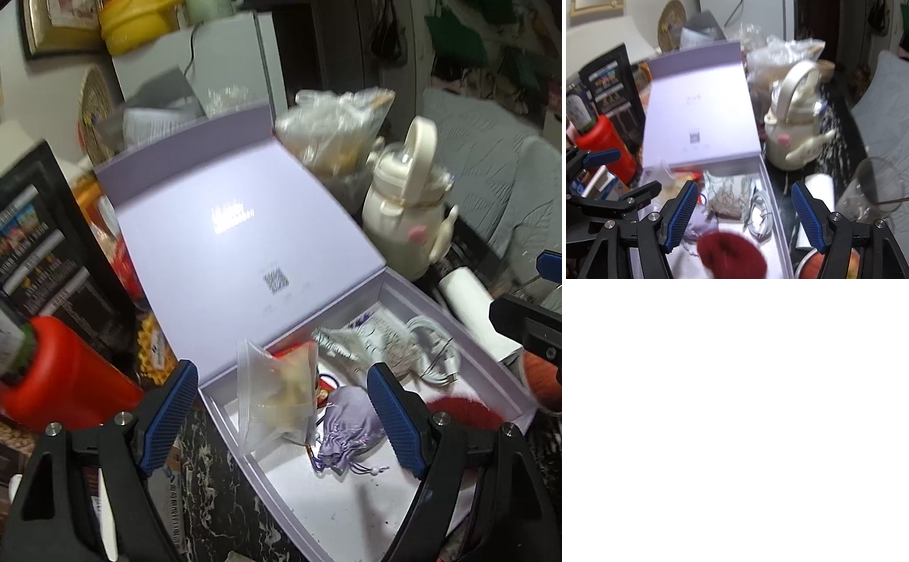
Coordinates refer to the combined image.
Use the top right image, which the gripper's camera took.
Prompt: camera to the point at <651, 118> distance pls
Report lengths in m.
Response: Approx. 0.317 metres.

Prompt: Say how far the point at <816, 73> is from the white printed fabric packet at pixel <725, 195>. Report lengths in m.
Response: Approx. 0.229 metres.

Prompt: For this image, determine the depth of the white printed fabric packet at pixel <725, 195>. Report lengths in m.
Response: Approx. 0.231 metres.

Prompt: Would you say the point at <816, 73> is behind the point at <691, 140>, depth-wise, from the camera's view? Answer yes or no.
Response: No.

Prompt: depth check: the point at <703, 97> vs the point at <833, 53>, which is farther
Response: The point at <833, 53>.

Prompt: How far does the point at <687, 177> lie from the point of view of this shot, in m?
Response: Approx. 0.273 metres.

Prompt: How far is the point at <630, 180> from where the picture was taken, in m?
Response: Approx. 0.327 metres.

